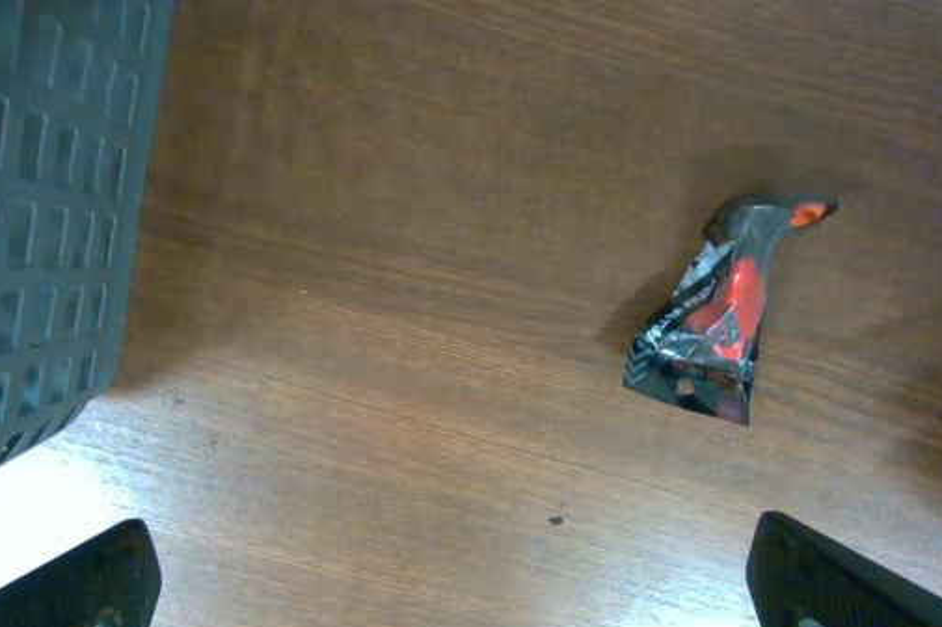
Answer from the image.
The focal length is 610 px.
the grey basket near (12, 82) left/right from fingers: left 16.7cm
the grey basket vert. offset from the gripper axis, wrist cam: up 5.9cm
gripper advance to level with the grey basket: 17.3cm
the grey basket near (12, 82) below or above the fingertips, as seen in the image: above
